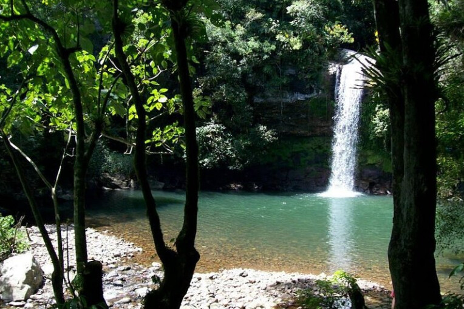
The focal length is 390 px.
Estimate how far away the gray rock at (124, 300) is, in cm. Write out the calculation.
Edges: (115, 302), (131, 300)
True span ≈ 24.4 cm
Span in the image = √((131 − 115)² + (302 − 300)²) = 16 px
Depth = focal length × true span ÷ span in the image = 390 × 24.4 ÷ 16 = 594.8 cm
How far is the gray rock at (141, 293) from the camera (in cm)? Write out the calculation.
Edges: (134, 291), (148, 291)
True span ≈ 23.5 cm
Span in the image = 148 − 134 = 14 px
Depth = focal length × true span ÷ span in the image = 390 × 23.5 ÷ 14 = 654.6 cm
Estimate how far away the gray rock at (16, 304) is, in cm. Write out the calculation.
Edges: (8, 304), (25, 303)
True span ≈ 24.2 cm
Span in the image = √((25 − 8)² + (304 − 303)²) = 17 px
Depth = focal length × true span ÷ span in the image = 390 × 24.2 ÷ 17 = 555.2 cm
